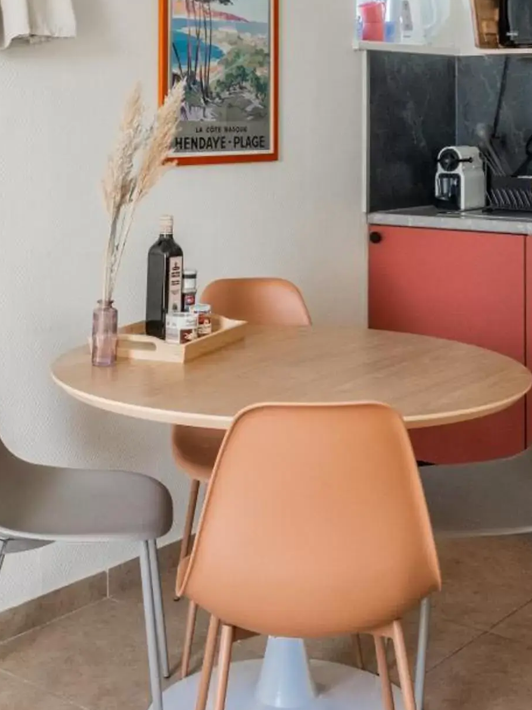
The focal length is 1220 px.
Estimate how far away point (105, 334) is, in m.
2.72
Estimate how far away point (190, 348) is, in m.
2.75
